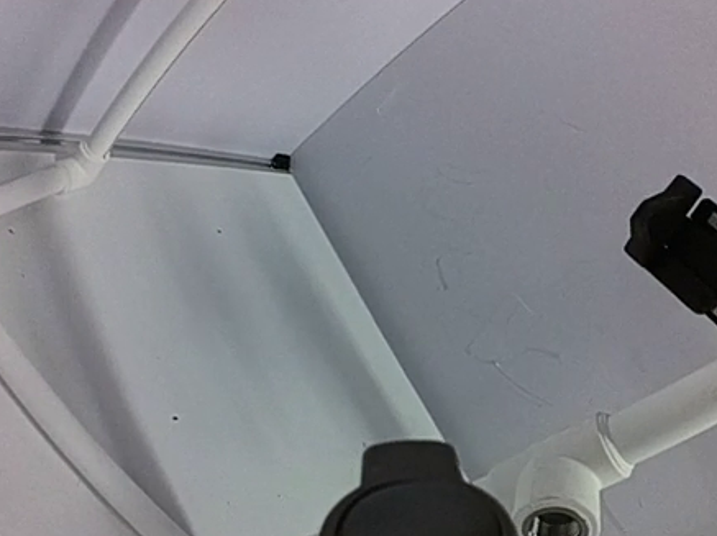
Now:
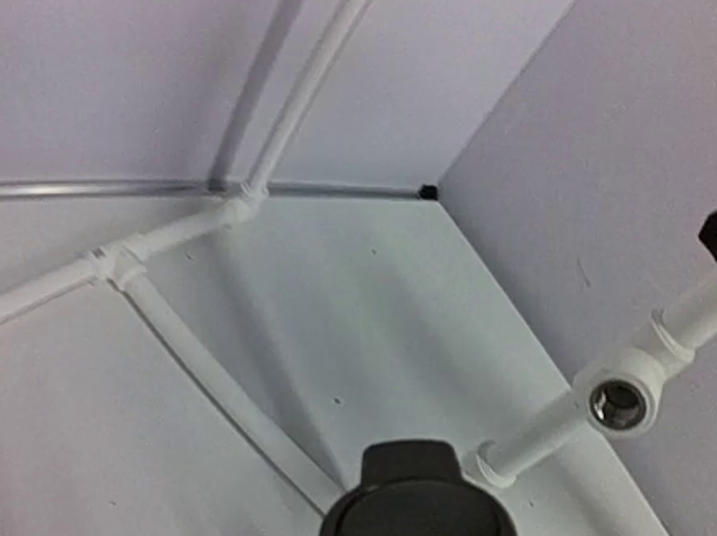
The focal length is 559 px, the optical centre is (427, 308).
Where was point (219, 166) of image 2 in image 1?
[55, 115]
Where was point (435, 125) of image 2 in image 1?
[303, 91]
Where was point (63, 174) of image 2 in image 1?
out of view
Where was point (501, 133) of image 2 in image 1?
[372, 110]
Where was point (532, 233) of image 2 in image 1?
[391, 223]
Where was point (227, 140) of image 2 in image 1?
[70, 86]
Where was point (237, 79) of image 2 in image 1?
[93, 15]
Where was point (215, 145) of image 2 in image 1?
[55, 90]
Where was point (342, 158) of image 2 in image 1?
[195, 117]
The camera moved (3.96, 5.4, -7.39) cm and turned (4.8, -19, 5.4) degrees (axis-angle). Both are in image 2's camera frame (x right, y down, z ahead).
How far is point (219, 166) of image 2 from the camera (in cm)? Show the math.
Match in image 1: (55, 115)
Lens distortion: too large to triangulate
Depth ≈ 66.9 cm
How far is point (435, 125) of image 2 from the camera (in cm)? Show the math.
Match in image 1: (303, 91)
Lens distortion: too large to triangulate
Depth ≈ 83.9 cm
